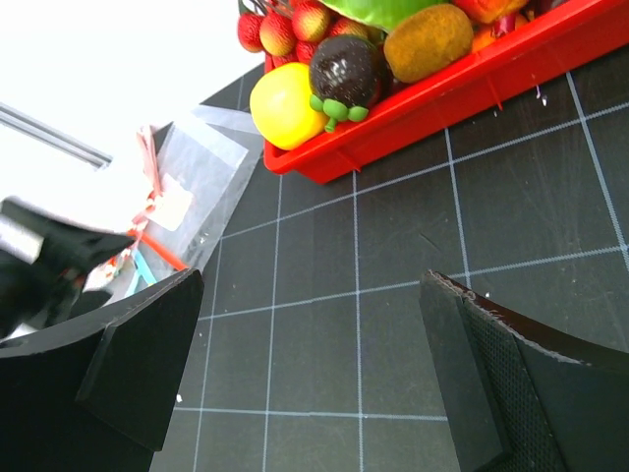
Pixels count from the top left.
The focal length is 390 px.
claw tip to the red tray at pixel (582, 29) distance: 28 cm
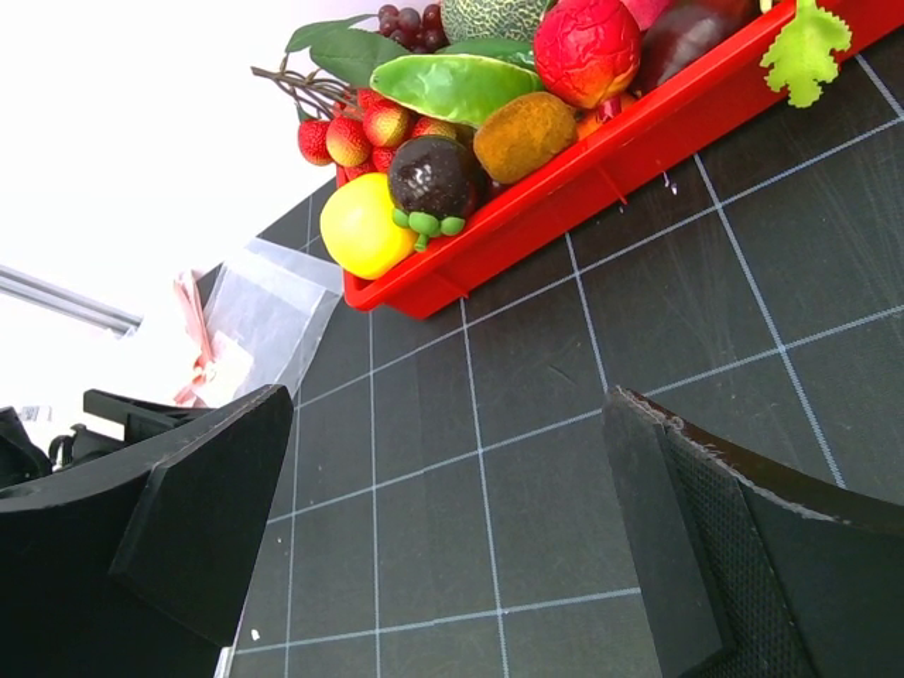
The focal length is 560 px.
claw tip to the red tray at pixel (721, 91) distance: 30 cm
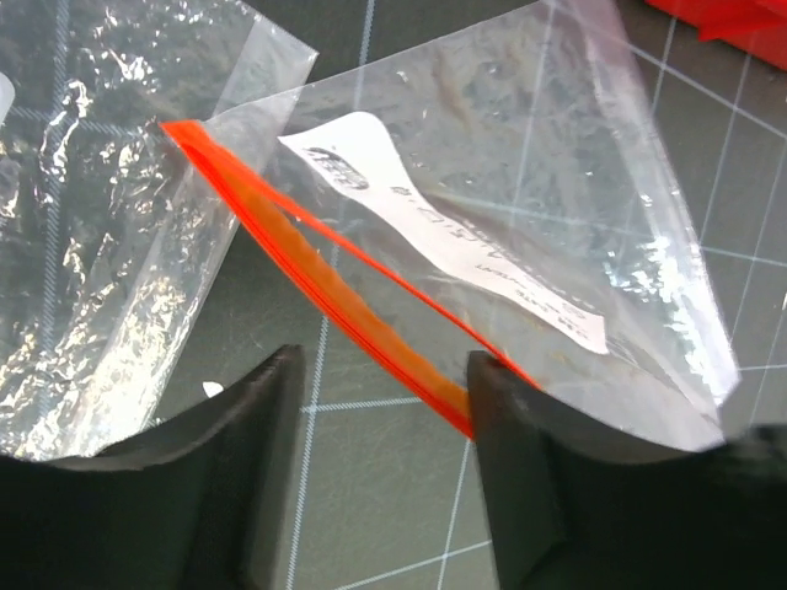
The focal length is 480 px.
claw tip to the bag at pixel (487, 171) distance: 14 cm
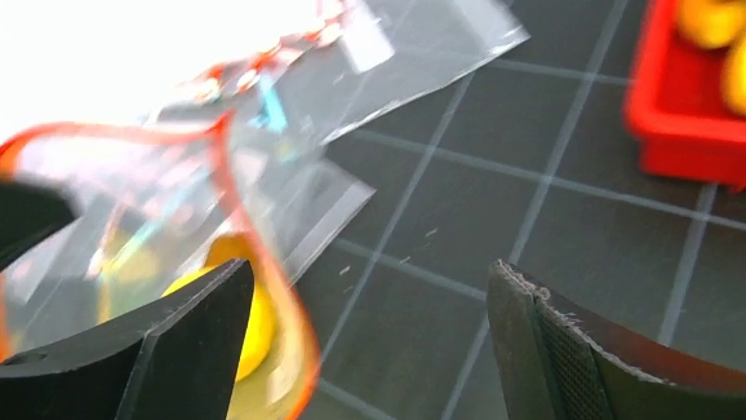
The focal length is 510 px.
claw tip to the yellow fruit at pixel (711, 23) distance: 36 cm
